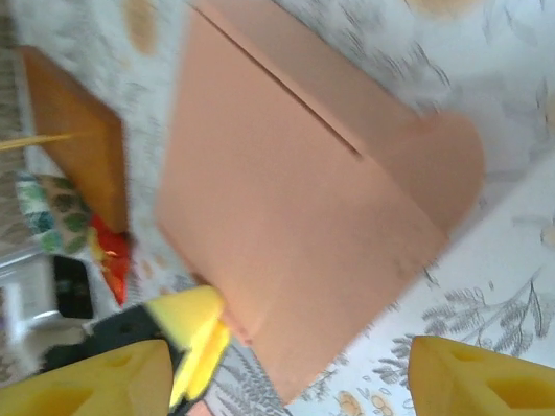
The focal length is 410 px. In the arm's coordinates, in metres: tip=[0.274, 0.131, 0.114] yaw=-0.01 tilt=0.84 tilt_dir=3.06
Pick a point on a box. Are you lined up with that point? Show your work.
Box: pixel (282, 214)
Going straight down, the gripper lands at: (421, 268)
Gap right in the picture ≈ -0.062 m
Gap up in the picture ≈ 0.000 m
Picture right, in the arm's axes = (cos(yaw), sin(yaw)) = (cos(-0.01), sin(-0.01)) = (1.000, -0.010)
Picture up, in the arm's axes = (-sin(yaw), cos(yaw)) = (0.010, 1.000)
Move = gap right * picture right + gap up * picture up = -0.062 * (1.000, -0.010) + 0.000 * (0.010, 1.000) = (-0.062, 0.001) m
New position = tip + move = (0.274, 0.131) + (-0.062, 0.001) = (0.212, 0.132) m
Distance to move = sqrt((-0.062)^2 + 0.001^2) = 0.062 m
Lined up (within 0.02 m)? 0.062 >= 0.02, so no
